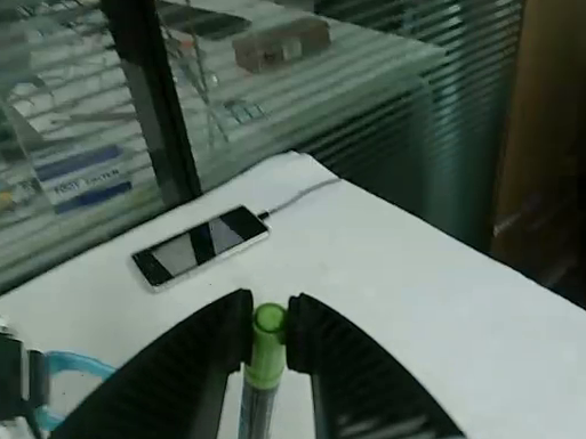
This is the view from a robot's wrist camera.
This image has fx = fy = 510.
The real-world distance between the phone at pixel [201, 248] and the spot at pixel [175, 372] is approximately 55.7 centimetres.
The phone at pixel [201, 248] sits 65.1 centimetres from the camera.
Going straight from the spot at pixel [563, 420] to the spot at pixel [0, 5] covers 70.1 centimetres.
